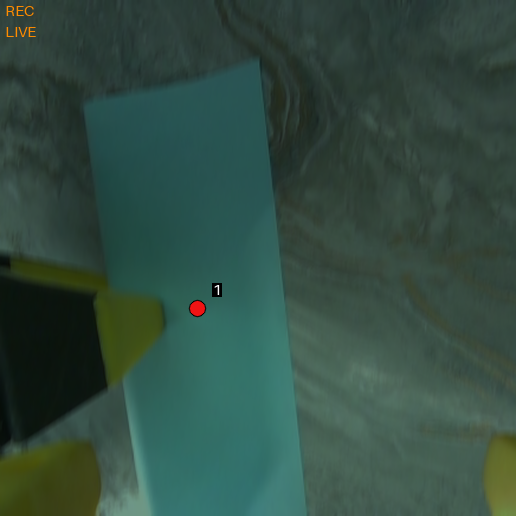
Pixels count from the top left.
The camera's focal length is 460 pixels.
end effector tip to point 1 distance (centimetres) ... 11.9
